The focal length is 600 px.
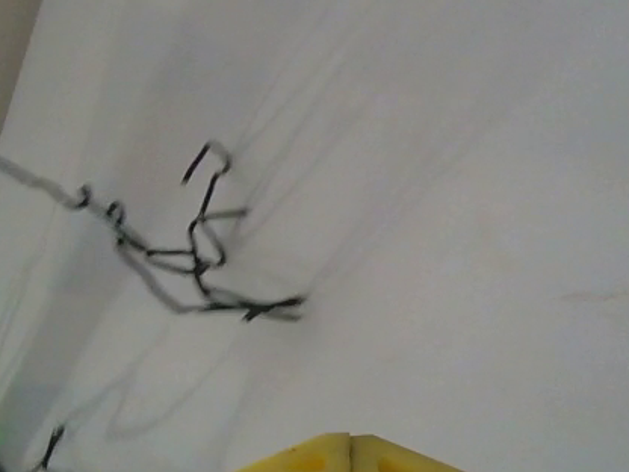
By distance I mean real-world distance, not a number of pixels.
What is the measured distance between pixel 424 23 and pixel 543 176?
93mm

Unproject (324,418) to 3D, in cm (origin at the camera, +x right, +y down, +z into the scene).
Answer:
(0.4, 7.3, 23.7)

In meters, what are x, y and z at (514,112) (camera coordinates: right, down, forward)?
(0.071, -0.044, 0.207)

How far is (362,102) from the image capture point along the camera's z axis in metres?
0.263

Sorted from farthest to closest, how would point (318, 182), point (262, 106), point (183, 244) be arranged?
point (183, 244), point (262, 106), point (318, 182)

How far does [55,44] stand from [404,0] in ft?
1.447

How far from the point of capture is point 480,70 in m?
0.222

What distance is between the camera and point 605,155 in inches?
7.11

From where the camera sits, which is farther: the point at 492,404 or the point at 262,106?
the point at 262,106

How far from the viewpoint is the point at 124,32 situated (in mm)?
471

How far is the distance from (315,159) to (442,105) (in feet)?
0.227

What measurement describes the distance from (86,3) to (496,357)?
0.509 meters

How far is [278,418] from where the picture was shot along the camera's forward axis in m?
0.255

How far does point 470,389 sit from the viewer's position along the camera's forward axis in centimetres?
19.4

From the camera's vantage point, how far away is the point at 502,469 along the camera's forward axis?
180 mm

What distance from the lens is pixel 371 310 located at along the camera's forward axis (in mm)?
232

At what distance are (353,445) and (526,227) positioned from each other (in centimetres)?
13.1

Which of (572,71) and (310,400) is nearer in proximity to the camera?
(572,71)

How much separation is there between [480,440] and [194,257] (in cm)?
19.2

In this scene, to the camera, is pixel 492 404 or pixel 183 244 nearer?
pixel 492 404

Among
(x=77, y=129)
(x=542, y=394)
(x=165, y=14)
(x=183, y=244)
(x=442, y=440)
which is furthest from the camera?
(x=77, y=129)

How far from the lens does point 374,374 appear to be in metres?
0.224

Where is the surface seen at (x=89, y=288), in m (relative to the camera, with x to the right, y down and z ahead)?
(-0.152, 0.036, 0.410)
